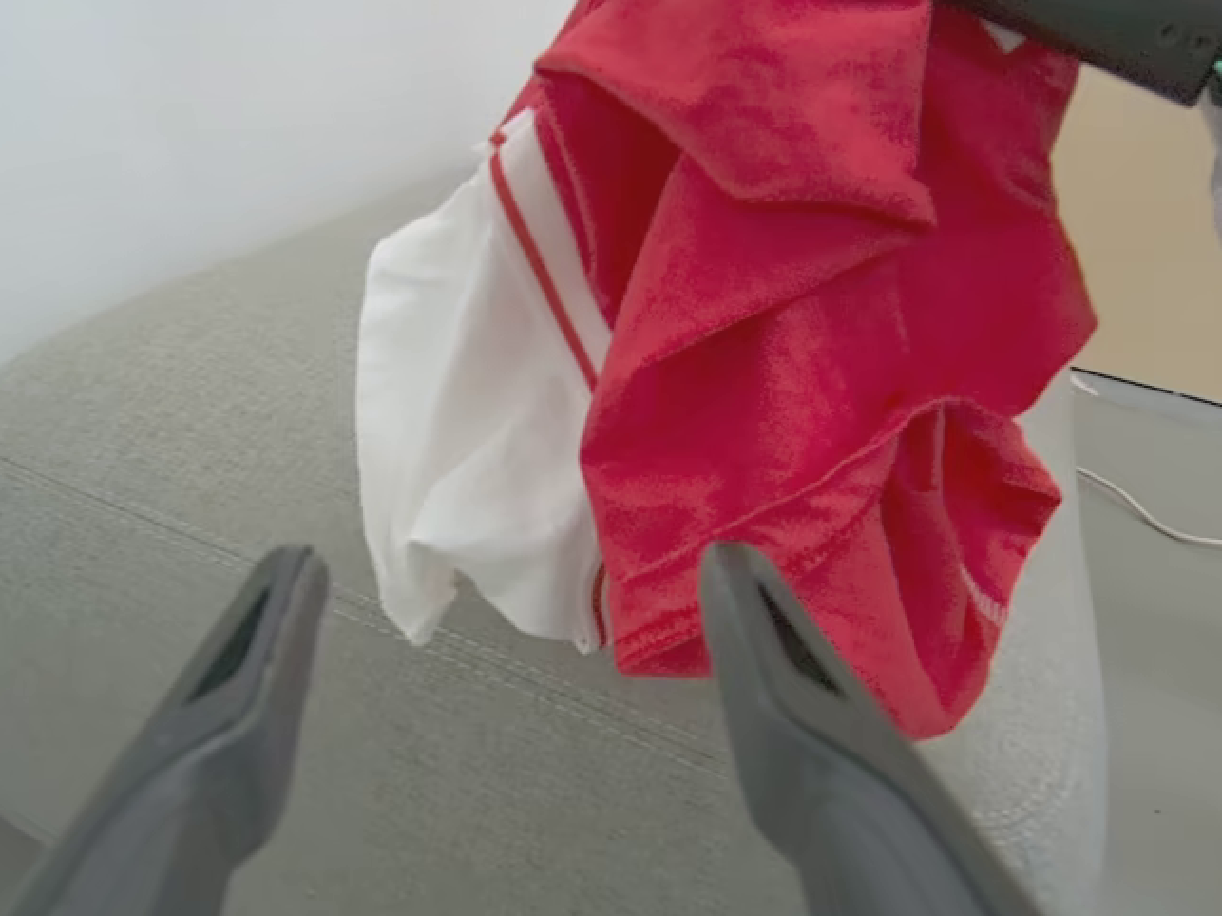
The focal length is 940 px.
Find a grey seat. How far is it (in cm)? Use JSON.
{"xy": [514, 894], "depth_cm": 33.8}
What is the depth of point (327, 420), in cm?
42.2
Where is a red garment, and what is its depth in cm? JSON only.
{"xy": [801, 130], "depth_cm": 16.9}
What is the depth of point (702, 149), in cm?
17.3
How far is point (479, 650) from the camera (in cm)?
34.3
